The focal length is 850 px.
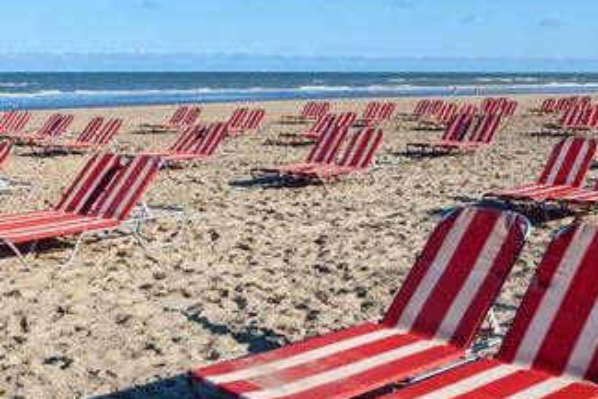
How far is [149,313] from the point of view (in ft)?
16.3

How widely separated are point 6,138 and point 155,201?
845cm

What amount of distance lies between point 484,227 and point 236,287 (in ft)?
6.36

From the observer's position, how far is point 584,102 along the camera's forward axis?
19949 millimetres

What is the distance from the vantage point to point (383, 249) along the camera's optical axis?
667cm

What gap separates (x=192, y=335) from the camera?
4.57 metres

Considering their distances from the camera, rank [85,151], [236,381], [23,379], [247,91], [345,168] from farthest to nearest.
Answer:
[247,91], [85,151], [345,168], [23,379], [236,381]

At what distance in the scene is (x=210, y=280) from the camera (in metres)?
5.71

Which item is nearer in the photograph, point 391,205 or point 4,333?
point 4,333

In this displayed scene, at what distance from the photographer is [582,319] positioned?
3526 mm

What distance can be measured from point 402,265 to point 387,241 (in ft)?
2.84

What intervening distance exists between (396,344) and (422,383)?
0.45 metres

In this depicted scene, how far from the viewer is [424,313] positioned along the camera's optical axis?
389 cm

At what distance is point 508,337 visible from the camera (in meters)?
3.63

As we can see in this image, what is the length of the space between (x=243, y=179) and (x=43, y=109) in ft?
73.6

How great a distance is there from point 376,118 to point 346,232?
46.5 feet

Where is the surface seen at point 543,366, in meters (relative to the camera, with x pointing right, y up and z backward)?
(0.99, -0.68, -3.44)

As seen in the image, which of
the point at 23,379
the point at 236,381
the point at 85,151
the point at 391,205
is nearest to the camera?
the point at 236,381

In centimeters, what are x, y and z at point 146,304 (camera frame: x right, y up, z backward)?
(-94, -65, -516)

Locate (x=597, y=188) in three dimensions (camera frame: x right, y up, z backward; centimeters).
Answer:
(284, 10, -828)

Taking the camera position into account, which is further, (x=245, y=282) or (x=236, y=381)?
(x=245, y=282)

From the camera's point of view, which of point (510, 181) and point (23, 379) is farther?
point (510, 181)

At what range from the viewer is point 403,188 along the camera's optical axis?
9.99m
